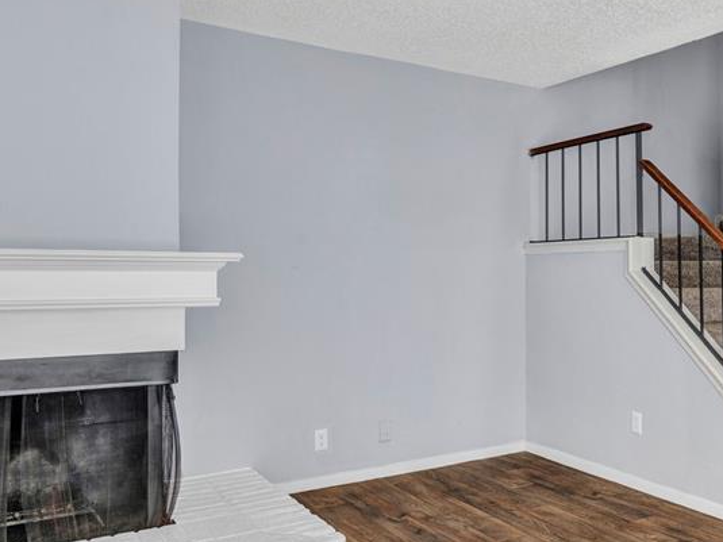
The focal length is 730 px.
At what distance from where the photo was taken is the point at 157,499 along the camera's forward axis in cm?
311

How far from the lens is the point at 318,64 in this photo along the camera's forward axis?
13.8 ft

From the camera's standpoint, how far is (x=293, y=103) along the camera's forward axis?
4.13 meters

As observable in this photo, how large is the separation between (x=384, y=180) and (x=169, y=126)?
150cm

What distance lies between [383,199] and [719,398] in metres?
2.20

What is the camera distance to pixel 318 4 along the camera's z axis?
358 centimetres

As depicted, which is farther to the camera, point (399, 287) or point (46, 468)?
point (399, 287)

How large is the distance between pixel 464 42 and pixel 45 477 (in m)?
2.91

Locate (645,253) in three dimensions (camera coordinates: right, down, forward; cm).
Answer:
(159, -10, 388)

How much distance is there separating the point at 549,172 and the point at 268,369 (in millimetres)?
2522

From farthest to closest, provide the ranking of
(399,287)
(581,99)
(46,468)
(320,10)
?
(581,99) > (399,287) > (320,10) > (46,468)

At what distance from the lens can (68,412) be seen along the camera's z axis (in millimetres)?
3030

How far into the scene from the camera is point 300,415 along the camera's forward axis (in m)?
4.11

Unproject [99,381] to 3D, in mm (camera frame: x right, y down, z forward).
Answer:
(-1009, 440, 3043)

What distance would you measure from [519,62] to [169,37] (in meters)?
2.10

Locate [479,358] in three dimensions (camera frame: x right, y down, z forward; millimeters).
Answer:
(781, 579, 4700)

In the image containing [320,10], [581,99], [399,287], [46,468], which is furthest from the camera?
[581,99]

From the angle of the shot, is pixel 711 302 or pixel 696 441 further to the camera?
pixel 711 302

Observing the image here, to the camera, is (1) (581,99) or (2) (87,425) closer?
(2) (87,425)

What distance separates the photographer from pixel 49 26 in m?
3.05

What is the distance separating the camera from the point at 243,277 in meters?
3.98

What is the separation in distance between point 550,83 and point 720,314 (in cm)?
189

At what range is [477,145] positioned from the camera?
4729 mm
